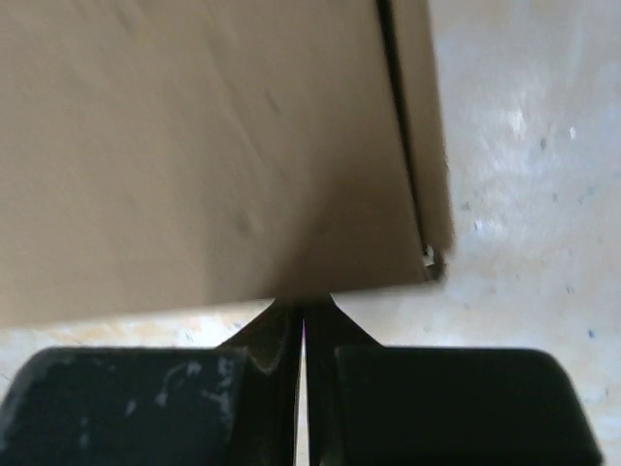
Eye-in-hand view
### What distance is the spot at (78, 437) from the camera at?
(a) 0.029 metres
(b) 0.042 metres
(a) 0.029 metres

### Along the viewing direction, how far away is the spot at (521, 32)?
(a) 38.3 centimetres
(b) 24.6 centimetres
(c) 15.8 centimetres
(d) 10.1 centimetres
(d) 10.1 centimetres

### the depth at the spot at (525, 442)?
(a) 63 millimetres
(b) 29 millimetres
(b) 29 millimetres

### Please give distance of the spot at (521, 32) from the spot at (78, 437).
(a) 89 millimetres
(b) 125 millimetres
(b) 125 millimetres

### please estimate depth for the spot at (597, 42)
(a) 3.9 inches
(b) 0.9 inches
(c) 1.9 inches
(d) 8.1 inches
(a) 3.9 inches

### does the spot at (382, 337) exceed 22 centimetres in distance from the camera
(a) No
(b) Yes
(a) No

